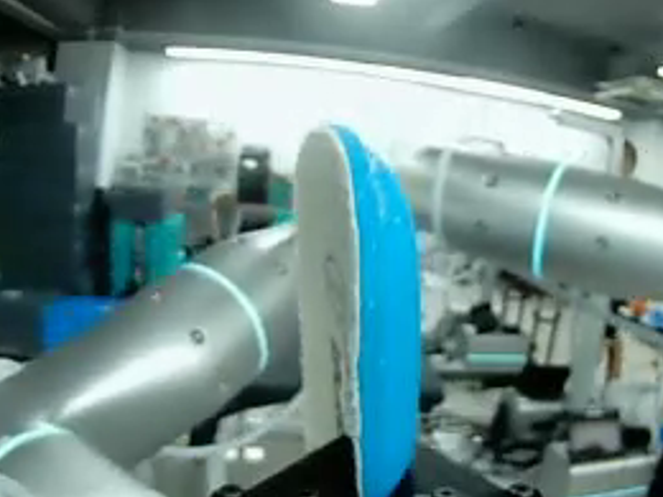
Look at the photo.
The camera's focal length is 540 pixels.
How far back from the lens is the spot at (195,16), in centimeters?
502 cm.
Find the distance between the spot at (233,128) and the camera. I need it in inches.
216 in.
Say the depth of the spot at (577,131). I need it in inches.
216 in.
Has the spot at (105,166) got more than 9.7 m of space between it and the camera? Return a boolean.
False
